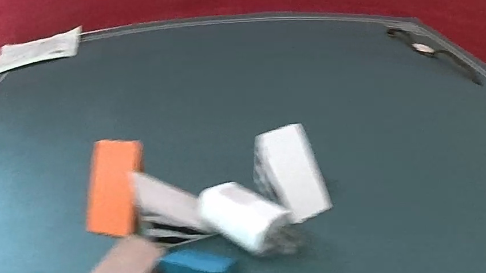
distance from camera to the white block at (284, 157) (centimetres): 22
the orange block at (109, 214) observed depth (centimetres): 21
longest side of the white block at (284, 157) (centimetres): 6
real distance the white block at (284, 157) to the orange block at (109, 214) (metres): 0.11
